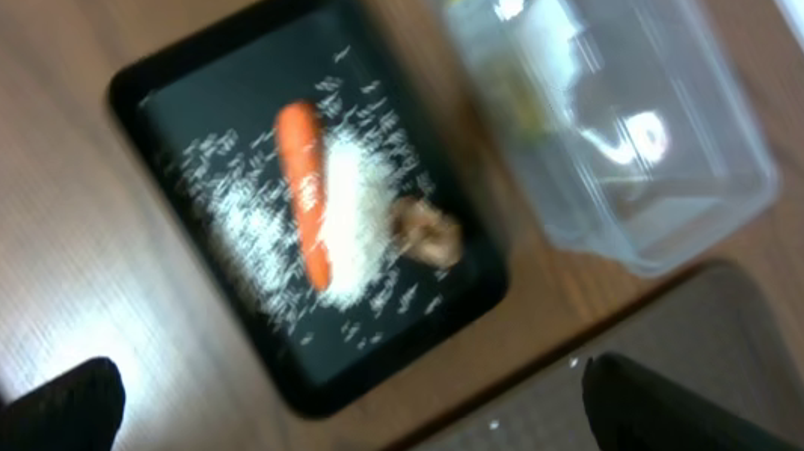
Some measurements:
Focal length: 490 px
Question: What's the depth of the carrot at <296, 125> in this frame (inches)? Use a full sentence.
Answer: The distance between the lens and the carrot at <296, 125> is 14 inches.

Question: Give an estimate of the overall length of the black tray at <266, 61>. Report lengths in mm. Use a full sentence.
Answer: The maximum extent of the black tray at <266, 61> is roughly 283 millimeters.

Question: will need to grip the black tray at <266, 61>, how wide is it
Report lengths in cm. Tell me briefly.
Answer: In reality, the black tray at <266, 61> is 19 centimeters wide.

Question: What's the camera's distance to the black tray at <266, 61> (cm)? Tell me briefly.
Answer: The depth of the black tray at <266, 61> is 37 centimeters.

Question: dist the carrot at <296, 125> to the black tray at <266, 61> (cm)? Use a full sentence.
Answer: Measured point to point, the carrot at <296, 125> and the black tray at <266, 61> are 6 centimeters apart.

